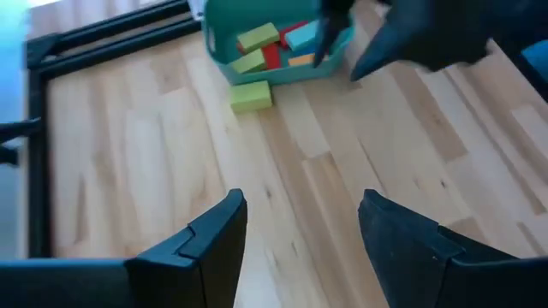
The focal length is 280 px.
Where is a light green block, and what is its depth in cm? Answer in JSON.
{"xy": [250, 95], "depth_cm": 40.3}
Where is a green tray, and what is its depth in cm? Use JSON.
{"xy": [233, 16], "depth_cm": 44.6}
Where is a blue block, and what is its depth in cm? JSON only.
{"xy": [300, 38], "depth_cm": 43.7}
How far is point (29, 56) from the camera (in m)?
0.471
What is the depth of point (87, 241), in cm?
37.3
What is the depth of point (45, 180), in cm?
40.7
